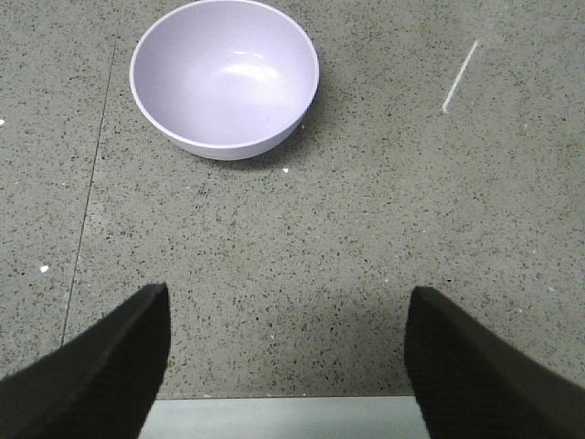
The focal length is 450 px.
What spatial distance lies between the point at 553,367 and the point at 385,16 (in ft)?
1.055

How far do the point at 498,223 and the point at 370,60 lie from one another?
0.177m

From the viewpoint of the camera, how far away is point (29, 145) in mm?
357

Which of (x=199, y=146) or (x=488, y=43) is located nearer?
(x=199, y=146)

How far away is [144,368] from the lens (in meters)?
0.100

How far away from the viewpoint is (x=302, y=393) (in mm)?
294

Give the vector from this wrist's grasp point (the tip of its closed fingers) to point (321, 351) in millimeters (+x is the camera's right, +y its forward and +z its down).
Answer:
(20, 183, 68)

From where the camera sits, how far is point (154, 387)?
0.107m

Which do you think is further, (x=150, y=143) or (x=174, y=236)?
(x=150, y=143)

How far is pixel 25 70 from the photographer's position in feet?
1.266

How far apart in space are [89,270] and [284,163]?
0.162 meters

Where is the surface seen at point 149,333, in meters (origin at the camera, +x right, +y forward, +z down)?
(-0.032, 0.101, 0.029)

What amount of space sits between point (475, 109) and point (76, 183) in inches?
12.95

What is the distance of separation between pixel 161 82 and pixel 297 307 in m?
0.196

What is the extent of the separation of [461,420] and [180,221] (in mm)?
274

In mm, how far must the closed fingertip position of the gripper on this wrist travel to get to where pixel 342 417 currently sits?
200

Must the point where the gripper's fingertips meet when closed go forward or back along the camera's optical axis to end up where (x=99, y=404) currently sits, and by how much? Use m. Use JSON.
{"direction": "back", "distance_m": 0.043}

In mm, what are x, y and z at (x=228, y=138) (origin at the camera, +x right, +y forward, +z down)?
(-49, 354, -52)

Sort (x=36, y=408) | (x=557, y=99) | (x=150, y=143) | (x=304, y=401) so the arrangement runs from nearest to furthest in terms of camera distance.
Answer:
1. (x=36, y=408)
2. (x=304, y=401)
3. (x=150, y=143)
4. (x=557, y=99)

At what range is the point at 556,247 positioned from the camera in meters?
0.340

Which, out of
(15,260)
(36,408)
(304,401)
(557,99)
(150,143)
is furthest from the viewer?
(557,99)

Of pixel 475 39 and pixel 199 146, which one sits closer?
pixel 199 146

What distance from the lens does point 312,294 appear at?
318mm

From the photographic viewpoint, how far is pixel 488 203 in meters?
0.353

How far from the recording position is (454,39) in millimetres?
419

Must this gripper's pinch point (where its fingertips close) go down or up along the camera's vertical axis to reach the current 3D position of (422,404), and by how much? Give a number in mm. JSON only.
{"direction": "down", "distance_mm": 18}

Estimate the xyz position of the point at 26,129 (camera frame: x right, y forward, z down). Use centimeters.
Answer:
(-21.1, 36.3, -6.0)
